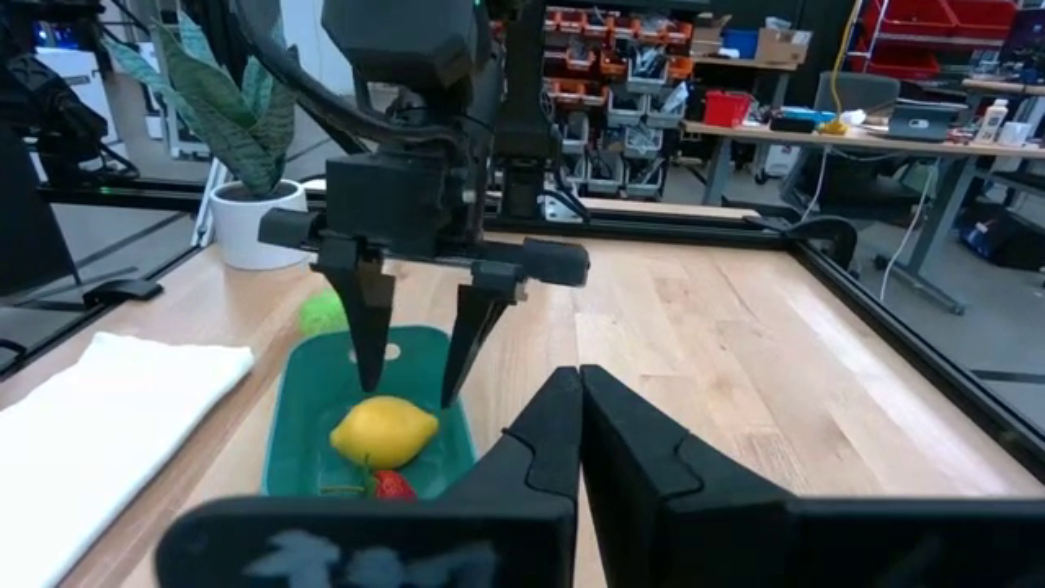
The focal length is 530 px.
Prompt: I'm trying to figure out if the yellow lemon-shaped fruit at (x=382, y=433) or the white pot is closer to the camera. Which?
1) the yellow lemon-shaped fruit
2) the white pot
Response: 1

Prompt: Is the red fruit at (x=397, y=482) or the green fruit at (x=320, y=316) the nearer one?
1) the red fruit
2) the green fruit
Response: 1

